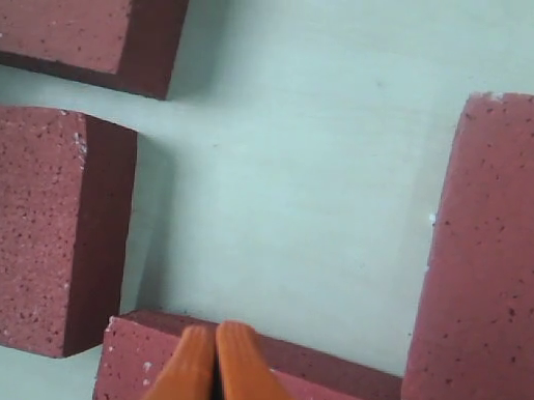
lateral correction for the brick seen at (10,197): left
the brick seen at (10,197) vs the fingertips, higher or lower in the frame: higher
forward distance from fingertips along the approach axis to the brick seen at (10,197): 14 cm
